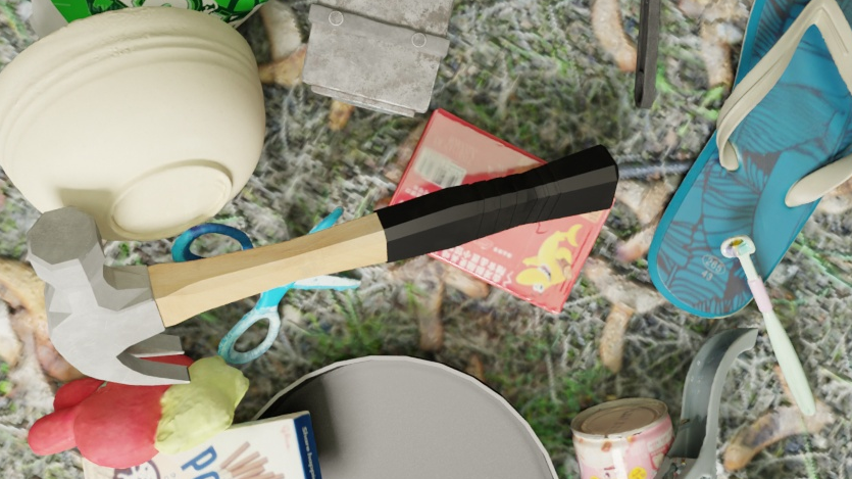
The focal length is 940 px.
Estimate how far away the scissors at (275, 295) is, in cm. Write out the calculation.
Edges: (216, 351), (359, 284)
Actual size across the view ≈ 9.7 cm
Apparent size = √((359 - 216)² + (351 - 284)²) = 158 px
Depth = focal length × actual size / apparent size = 940 × 9.7 / 158 = 57.7 cm
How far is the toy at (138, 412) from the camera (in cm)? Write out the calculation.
Edges: (27, 434), (243, 398)
Actual size across the view ≈ 13.3 cm
Apparent size = √((243 - 27)² + (434 - 398)²) = 219 px
Depth = focal length × actual size / apparent size = 940 × 13.3 / 219 = 57.1 cm
